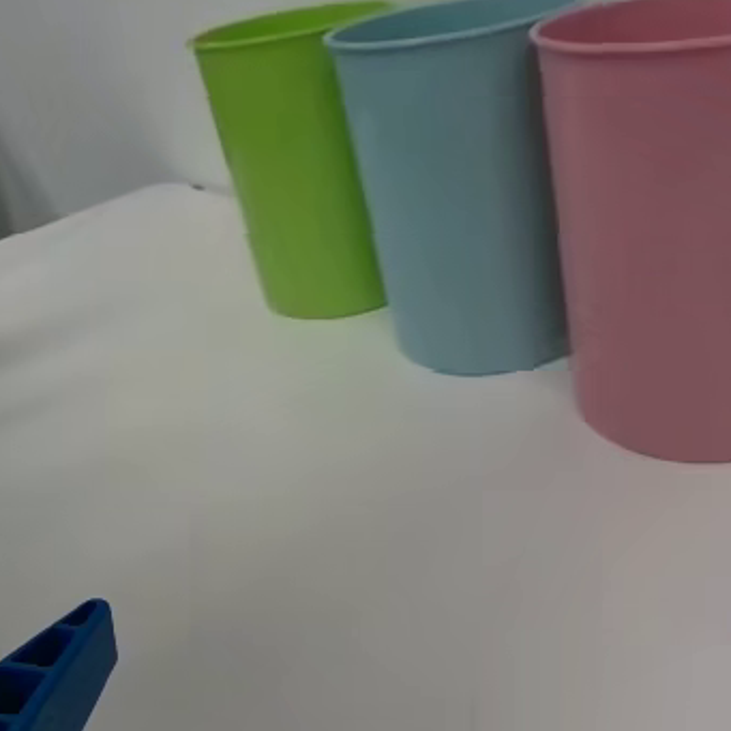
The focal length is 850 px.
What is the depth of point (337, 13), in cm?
70.3
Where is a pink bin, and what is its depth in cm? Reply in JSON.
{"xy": [712, 224], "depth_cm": 39.3}
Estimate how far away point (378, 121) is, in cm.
51.0
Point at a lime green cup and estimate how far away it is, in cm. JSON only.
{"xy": [301, 159], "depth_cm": 62.0}
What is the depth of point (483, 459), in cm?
49.7
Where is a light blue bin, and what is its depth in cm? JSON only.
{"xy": [455, 181], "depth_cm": 50.7}
